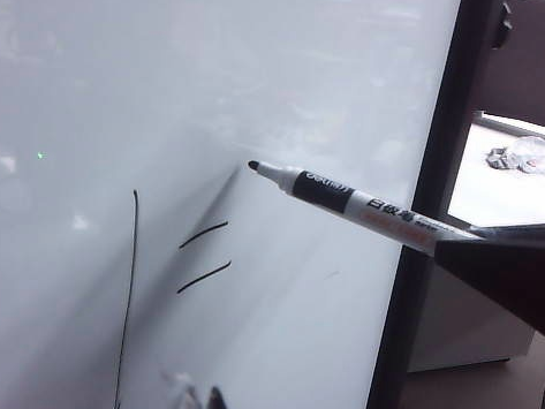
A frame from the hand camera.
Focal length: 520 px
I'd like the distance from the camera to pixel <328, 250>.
14.8 in
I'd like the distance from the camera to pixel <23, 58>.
7.1 in
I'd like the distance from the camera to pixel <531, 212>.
38.6 in
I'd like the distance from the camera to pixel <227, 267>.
11.8 in
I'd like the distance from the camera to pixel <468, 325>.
63.7 in
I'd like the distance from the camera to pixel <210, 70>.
9.5 in
